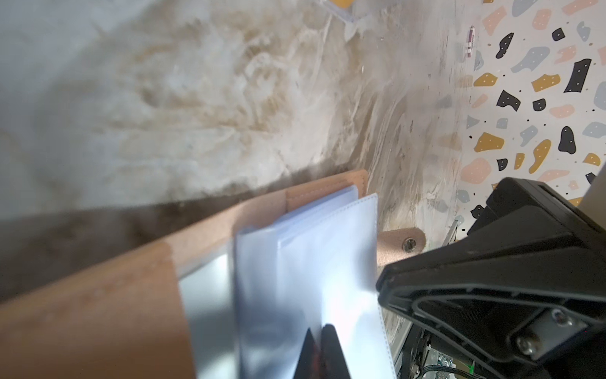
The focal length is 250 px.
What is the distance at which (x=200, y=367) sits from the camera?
6.8 centimetres

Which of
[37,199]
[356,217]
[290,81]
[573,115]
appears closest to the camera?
[37,199]

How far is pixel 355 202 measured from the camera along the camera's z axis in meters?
0.110

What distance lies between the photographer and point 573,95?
448 mm

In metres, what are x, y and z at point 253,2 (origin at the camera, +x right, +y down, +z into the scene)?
(-0.013, -0.048, 0.073)

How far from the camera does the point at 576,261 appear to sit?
88mm

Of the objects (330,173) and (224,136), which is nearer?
(224,136)

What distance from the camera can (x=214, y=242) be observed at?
6.8 centimetres

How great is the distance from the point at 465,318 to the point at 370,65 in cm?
12.6

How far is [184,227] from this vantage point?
0.215ft

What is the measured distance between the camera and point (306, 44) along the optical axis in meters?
0.092

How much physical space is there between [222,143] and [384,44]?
118 millimetres

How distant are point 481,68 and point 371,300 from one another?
0.603 m

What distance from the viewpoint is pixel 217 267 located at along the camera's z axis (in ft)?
0.227

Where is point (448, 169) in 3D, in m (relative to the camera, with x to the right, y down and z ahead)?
(0.231, -0.030, 0.388)

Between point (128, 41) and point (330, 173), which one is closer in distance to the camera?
point (128, 41)

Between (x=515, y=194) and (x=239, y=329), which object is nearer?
(x=239, y=329)

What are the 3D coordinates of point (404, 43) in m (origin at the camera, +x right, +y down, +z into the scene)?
(0.068, -0.090, 0.167)

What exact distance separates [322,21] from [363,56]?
0.117 ft

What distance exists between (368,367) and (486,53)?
0.625 m

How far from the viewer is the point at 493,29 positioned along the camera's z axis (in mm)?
497

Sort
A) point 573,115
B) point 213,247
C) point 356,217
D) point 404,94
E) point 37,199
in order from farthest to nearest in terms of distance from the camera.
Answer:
point 573,115, point 404,94, point 356,217, point 213,247, point 37,199
